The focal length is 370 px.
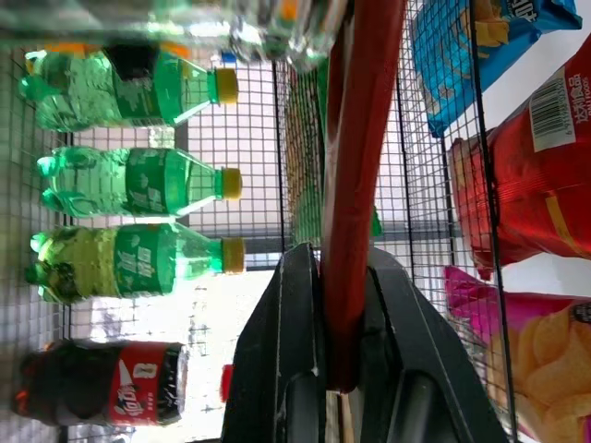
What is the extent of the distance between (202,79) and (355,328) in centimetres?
27.9

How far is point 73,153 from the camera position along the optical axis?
11.71 inches

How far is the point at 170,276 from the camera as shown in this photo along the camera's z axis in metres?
0.280

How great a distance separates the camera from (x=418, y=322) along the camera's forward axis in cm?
6.5

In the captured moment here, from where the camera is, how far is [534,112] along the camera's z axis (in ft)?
0.711

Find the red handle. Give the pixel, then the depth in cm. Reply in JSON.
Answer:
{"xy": [355, 185], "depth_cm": 5.9}

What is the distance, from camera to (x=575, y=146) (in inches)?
7.73

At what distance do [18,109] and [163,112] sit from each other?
0.106 metres

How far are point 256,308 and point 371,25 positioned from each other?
5.2 centimetres

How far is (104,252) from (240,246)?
0.103m

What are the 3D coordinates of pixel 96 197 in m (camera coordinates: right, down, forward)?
(-0.158, -0.020, 0.293)

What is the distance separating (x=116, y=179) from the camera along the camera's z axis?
0.961 feet

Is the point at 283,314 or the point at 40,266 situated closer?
the point at 283,314

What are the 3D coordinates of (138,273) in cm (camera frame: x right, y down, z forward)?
(-11.5, 3.9, 27.2)

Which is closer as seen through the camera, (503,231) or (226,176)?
(503,231)

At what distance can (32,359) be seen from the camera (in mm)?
270

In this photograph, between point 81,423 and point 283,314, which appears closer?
point 283,314

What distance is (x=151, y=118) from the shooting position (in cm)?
28.8
